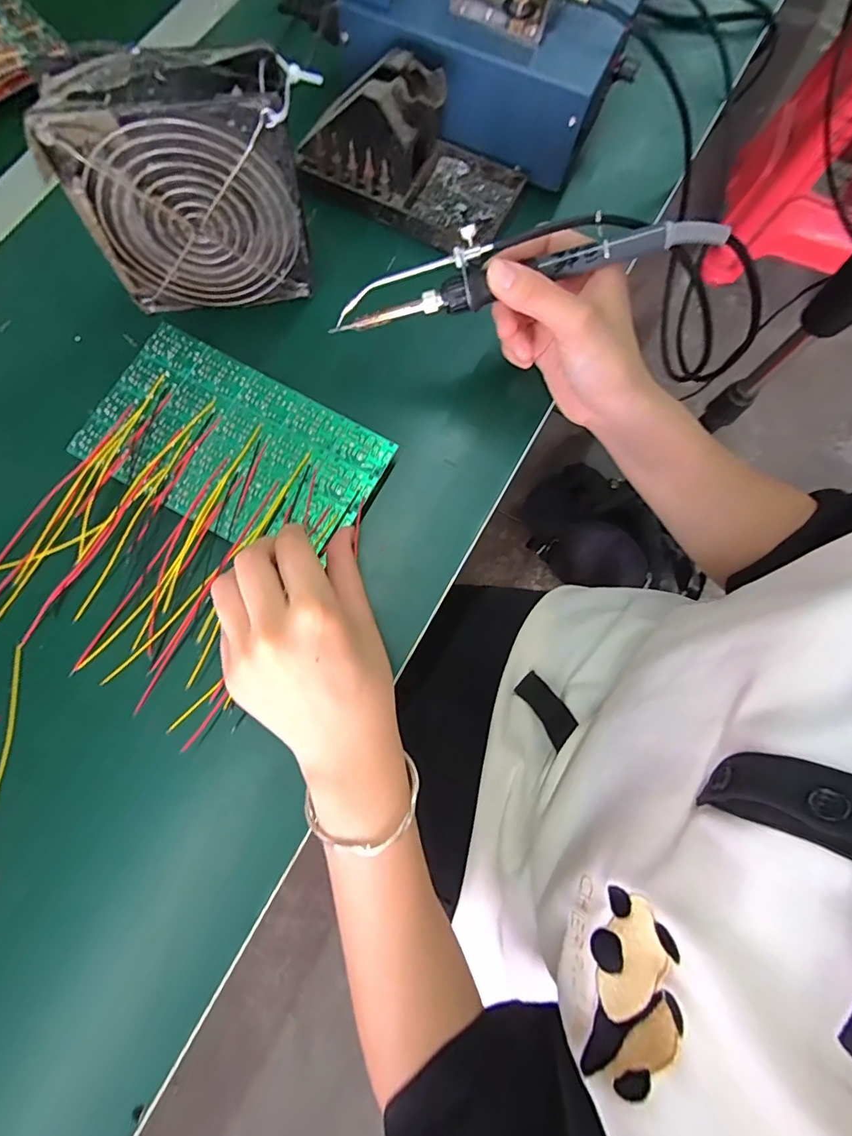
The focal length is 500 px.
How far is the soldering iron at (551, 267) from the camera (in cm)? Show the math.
Opposite edges: (330, 332), (730, 227)
Actual size parallel to the image plane ≈ 22.5 cm
Size in the image = √((730 − 330)² + (332 − 227)²) = 414 px
Distance from the camera = focal length × actual size ÷ size in the image = 500 × 22.5 ÷ 414 = 27.2 cm
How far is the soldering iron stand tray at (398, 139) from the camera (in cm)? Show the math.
Opposite edges: (328, 106), (514, 208)
Actual size parallel to the image plane ≈ 14.3 cm
Size in the image = √((514 − 328)² + (208 − 106)²) = 212 px
Distance from the camera = focal length × actual size ÷ size in the image = 500 × 14.3 ÷ 212 = 33.7 cm
